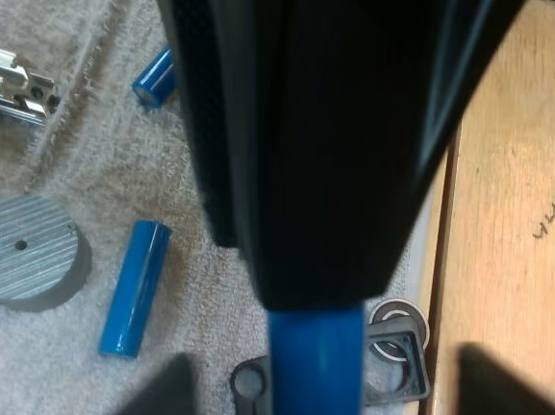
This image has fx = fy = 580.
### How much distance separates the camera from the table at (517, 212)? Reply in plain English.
Seen from the camera, the table at (517, 212) lies at a depth of 32.7 centimeters.

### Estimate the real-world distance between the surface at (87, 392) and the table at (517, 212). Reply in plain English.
The Euclidean distance from the surface at (87, 392) to the table at (517, 212) measures 24.3 centimeters.

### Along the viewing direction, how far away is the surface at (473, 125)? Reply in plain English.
The range from the camera to the surface at (473, 125) is 34.6 centimeters.

